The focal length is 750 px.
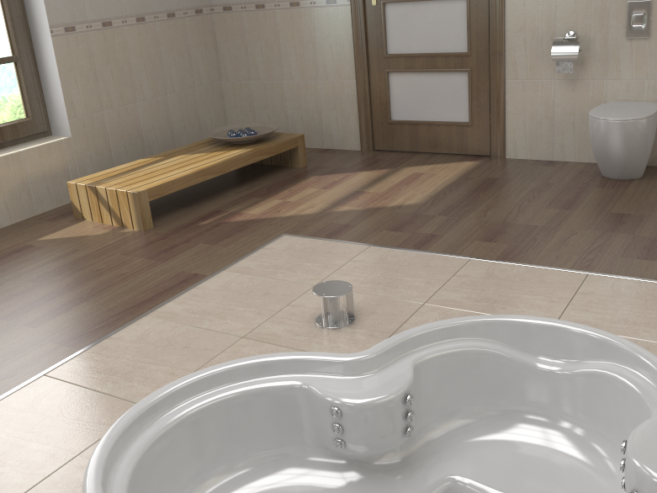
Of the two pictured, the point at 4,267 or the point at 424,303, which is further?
the point at 4,267

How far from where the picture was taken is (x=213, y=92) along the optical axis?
575 cm

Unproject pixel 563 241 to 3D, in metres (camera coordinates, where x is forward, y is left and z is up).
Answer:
(3.37, -1.06, 0.02)

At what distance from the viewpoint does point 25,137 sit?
15.1ft

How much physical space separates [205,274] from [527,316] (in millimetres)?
1446

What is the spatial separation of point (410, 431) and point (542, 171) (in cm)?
249

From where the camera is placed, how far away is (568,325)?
258 centimetres

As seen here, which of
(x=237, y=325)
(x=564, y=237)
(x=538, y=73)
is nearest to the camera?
(x=237, y=325)

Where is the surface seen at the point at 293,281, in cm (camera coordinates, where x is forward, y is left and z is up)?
(320, 15, -15)

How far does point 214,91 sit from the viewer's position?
5.77 m

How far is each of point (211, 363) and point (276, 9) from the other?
348 cm

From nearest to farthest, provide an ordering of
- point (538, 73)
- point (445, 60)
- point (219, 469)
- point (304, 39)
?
point (219, 469) < point (538, 73) < point (445, 60) < point (304, 39)

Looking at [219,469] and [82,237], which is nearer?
[219,469]

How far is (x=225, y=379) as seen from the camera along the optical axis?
8.23 feet

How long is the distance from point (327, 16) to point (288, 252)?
229 cm

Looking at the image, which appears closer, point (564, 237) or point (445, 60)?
point (564, 237)

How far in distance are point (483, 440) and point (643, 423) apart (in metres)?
0.67

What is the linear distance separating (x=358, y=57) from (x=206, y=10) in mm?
1307

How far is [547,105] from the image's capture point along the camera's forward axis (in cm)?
457

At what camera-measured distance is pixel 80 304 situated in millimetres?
3157

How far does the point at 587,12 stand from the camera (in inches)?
168

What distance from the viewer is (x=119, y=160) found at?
5.02 m

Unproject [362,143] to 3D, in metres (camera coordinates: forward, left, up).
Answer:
(5.33, -0.24, 0.74)
